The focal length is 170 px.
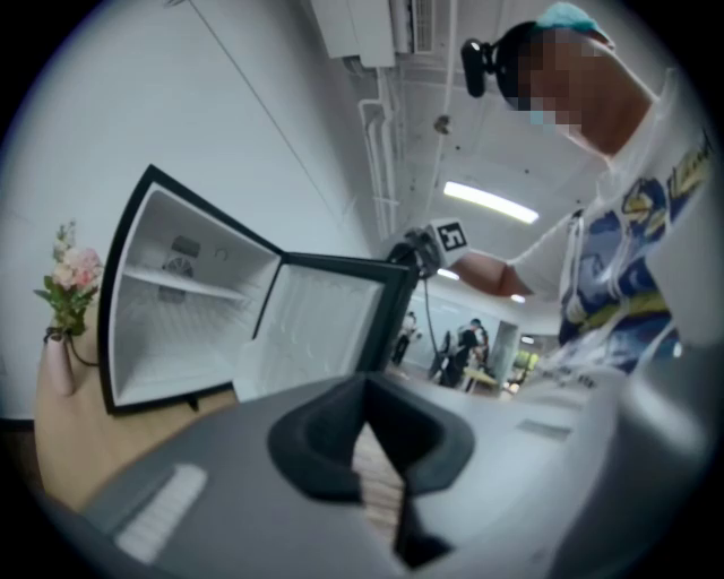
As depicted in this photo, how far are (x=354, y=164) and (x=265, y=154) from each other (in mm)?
1503

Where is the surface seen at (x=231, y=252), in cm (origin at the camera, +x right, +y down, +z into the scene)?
(-43.8, -12.8, 48.1)

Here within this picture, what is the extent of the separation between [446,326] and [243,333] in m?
4.66

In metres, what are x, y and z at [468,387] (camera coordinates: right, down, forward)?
(1.779, 1.620, 2.374)

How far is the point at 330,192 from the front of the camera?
1.80 metres

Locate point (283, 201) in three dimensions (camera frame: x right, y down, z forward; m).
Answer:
(-0.650, -0.733, 1.233)

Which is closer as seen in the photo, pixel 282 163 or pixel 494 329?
pixel 282 163

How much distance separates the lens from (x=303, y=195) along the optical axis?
1422mm

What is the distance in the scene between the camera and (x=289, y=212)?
133.3 centimetres

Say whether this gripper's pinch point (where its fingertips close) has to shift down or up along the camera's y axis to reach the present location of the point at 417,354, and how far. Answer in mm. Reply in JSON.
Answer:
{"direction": "down", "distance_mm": 1594}

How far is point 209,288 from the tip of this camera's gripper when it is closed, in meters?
0.49

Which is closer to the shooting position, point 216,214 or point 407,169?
point 216,214

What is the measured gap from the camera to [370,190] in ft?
9.17

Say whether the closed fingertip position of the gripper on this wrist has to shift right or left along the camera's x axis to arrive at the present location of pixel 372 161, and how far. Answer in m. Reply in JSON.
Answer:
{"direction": "right", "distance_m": 0.104}

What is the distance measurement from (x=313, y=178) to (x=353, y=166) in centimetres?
90.2

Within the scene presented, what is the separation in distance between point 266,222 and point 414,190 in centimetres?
288.9

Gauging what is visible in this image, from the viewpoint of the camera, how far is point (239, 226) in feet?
1.07

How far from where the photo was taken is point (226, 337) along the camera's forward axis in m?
0.46

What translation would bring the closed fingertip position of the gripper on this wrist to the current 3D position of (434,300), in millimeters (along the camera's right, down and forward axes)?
(2039, 209, 4517)

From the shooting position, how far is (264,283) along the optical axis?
0.47 m

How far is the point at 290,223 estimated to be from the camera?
139.8 centimetres

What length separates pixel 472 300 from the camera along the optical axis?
14.138 ft

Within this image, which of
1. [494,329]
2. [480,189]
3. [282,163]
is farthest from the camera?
[494,329]

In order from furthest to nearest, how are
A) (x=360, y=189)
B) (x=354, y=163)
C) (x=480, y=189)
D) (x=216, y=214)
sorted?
(x=360, y=189), (x=354, y=163), (x=480, y=189), (x=216, y=214)

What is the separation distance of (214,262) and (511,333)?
5.66 m

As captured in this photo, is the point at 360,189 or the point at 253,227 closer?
the point at 253,227

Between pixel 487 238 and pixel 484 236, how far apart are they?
0.182 feet
